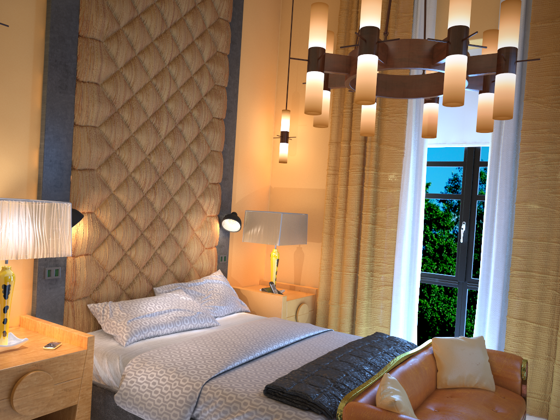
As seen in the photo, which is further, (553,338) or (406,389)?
(553,338)

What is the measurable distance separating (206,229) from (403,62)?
2.55 m

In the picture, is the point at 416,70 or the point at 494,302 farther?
the point at 416,70

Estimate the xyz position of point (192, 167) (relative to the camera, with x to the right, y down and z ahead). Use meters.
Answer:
(-0.74, -0.44, 4.10)

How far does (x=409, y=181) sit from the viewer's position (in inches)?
168

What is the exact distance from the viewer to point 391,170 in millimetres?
4337

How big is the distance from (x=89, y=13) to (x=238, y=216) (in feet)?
6.62

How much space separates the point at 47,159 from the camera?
10.1 ft

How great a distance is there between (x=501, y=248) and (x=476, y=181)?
30.0 inches

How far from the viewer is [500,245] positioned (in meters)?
3.83

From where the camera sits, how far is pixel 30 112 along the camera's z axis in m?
3.02

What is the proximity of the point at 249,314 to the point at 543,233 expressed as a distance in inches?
96.0

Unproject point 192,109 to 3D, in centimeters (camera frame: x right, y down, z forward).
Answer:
(-74, -94, 410)

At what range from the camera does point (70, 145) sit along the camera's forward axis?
10.5 feet

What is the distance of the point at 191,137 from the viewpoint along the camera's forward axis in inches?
161

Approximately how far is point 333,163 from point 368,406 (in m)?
2.83

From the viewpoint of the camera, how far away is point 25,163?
301 cm

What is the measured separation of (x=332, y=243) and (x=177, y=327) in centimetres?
184

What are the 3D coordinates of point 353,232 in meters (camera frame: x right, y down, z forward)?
(0.67, 0.11, 4.47)

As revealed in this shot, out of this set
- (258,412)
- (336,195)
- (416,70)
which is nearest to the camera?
(258,412)

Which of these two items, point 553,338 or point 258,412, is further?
point 553,338

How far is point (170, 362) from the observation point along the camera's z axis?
2.75 m

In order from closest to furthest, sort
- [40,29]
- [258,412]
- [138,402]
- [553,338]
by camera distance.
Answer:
1. [258,412]
2. [138,402]
3. [40,29]
4. [553,338]
